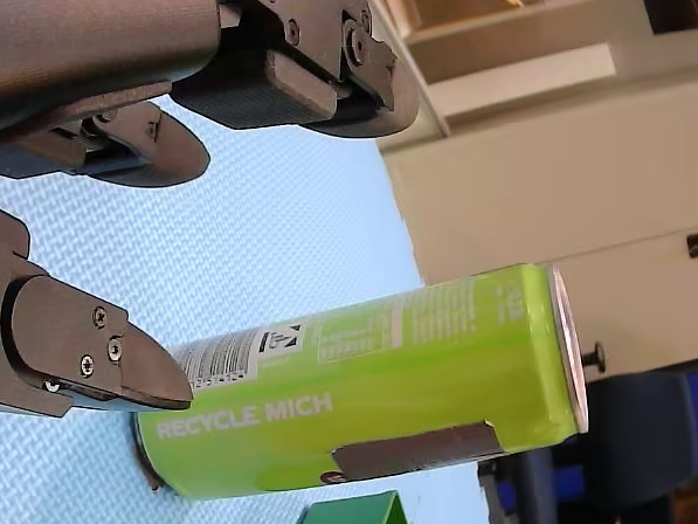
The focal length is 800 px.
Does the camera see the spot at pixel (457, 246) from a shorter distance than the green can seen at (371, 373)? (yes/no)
no

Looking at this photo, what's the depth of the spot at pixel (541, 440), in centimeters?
approximately 22.0 cm

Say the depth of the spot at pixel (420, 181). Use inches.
approximately 98.2 in

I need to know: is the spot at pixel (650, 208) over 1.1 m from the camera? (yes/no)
yes

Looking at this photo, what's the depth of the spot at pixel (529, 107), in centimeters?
approximately 242.1 cm

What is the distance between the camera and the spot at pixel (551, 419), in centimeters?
approximately 21.3 cm

